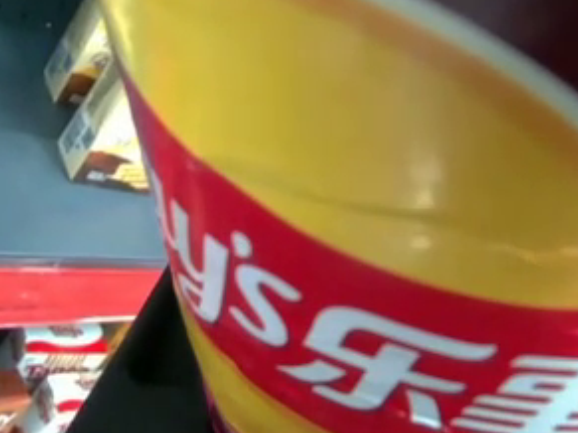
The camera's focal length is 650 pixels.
Nearer to camera: the surface at (120, 231), or the surface at (16, 288)?
Answer:
Between the surface at (120, 231) and the surface at (16, 288), the lens is nearest to the surface at (16, 288).
What is the distance between the camera and the surface at (46, 360)? Give it in inches.
Answer:
As far as I can tell, the surface at (46, 360) is 25.9 inches from the camera.
Tell me if the surface at (78, 151) is beyond 40 inches from the camera. Answer yes or no.
Answer:
No
Check whether the surface at (58, 302) lies at a greater depth than the surface at (86, 36). Answer yes or no.
Answer:
No
is the camera less than 10 inches away from the surface at (70, 211)
Answer yes or no.
Answer:
No
